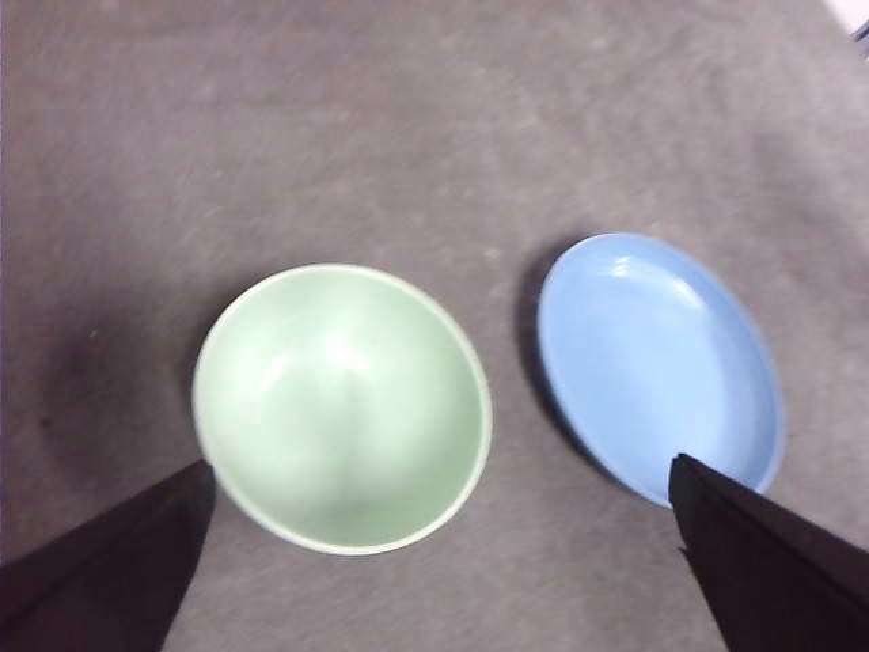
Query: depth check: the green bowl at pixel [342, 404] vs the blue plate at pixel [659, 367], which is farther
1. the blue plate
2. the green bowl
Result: 1
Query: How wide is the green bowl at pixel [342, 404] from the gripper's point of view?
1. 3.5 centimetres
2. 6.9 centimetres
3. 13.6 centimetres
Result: 3
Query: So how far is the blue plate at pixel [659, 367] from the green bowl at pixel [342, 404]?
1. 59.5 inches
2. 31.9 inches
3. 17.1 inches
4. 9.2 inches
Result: 4
